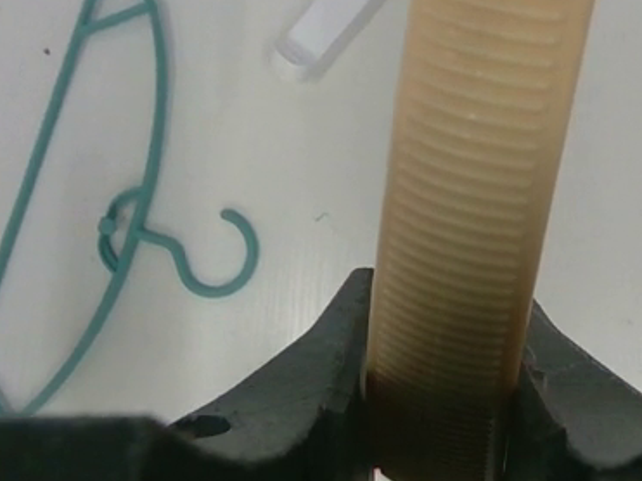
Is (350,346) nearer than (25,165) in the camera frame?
Yes

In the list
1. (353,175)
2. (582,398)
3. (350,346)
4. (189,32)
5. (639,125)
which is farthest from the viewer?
(189,32)

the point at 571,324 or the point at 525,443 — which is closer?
the point at 525,443

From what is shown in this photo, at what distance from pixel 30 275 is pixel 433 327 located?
51.6 centimetres

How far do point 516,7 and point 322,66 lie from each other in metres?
0.434

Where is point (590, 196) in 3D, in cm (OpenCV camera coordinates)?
(16.9, -2.7, 44.8)

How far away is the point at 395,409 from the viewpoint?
105 mm

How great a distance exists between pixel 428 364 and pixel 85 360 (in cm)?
48.5

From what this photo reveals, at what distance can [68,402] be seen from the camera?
0.551m

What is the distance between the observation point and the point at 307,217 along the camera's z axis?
1.659ft

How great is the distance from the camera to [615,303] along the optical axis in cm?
44.0

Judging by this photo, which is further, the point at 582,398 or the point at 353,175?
the point at 353,175

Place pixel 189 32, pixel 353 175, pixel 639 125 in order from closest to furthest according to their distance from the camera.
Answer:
1. pixel 639 125
2. pixel 353 175
3. pixel 189 32

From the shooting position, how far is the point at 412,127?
0.289 feet

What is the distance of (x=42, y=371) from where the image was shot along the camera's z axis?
559 mm

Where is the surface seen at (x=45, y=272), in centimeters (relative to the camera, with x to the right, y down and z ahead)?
(-18.9, 2.1, 56.3)

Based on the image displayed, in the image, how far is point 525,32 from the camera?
0.079m

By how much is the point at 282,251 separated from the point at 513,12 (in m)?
0.435

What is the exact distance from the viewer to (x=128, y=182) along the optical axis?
547 mm

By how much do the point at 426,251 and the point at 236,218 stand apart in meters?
0.431

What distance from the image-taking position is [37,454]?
0.037 m

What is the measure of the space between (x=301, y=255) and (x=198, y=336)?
0.294 feet

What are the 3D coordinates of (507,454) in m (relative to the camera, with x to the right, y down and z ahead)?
(0.026, 0.030, 0.104)
